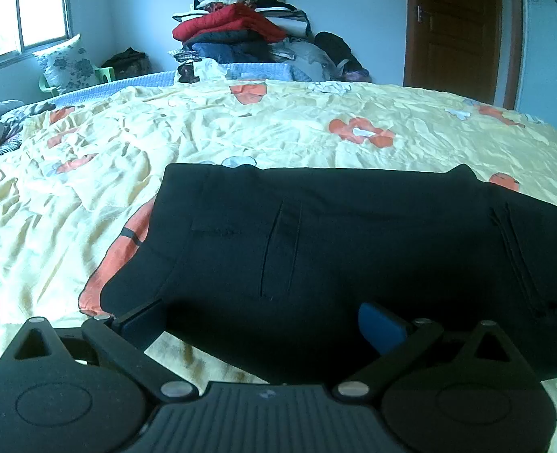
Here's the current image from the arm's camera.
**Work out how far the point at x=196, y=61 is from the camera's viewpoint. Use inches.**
33.1 inches.

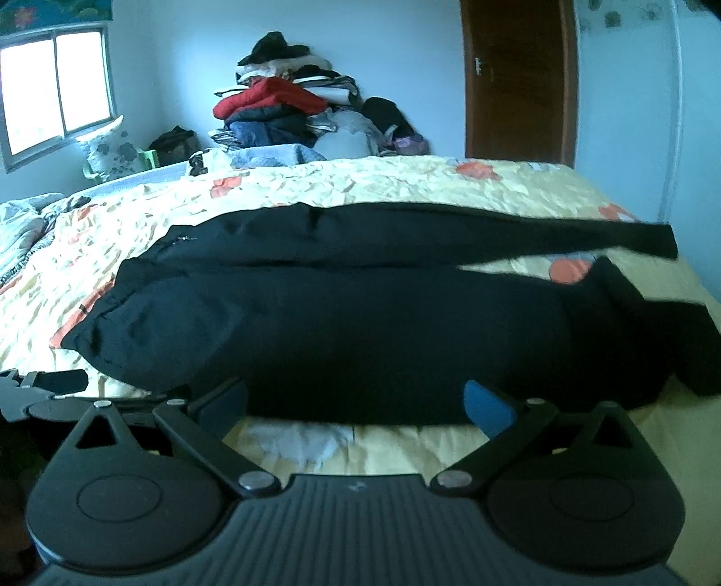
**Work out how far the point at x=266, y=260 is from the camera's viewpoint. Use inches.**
14.9 inches.

